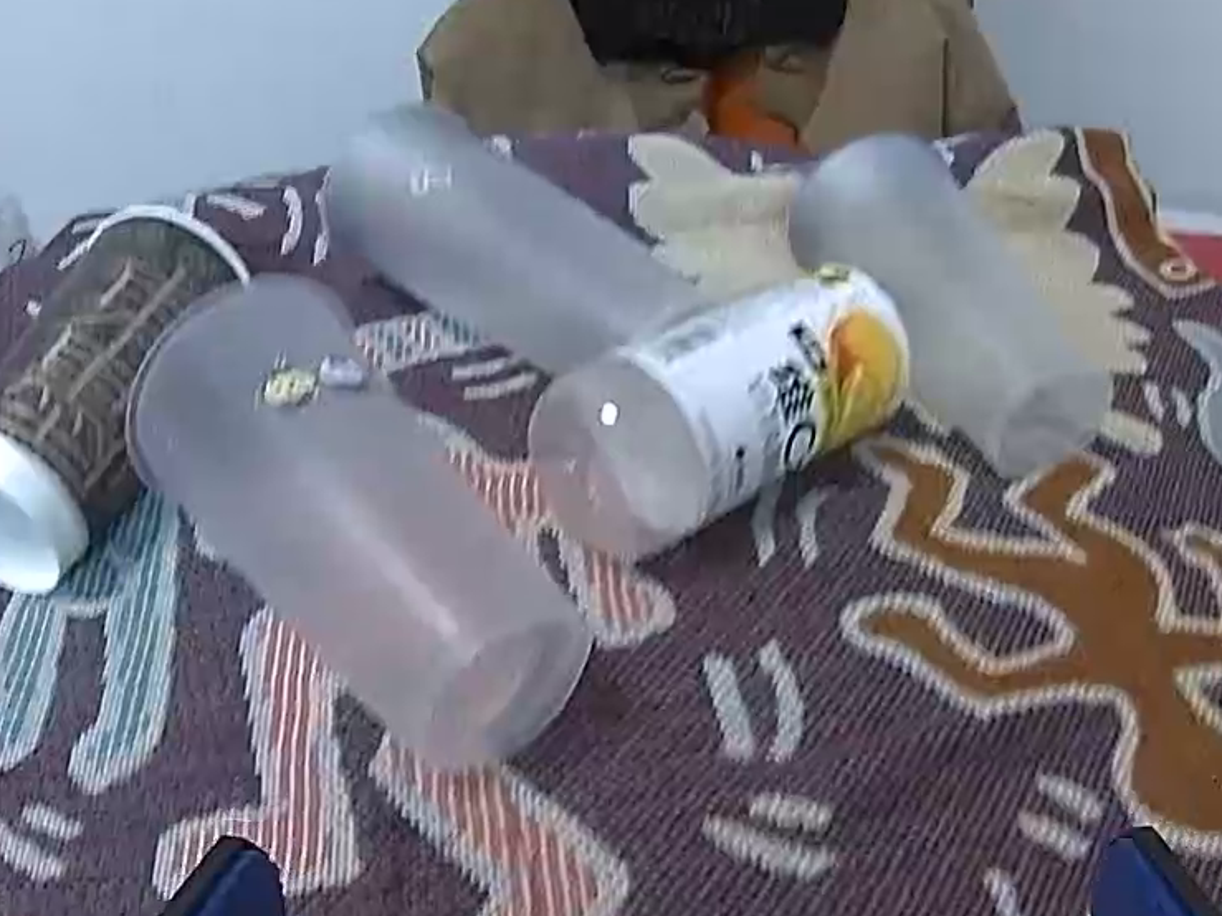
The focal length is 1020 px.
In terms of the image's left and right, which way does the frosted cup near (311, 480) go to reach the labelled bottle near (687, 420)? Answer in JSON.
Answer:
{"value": "right"}
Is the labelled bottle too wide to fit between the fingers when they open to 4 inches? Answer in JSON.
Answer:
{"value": false}
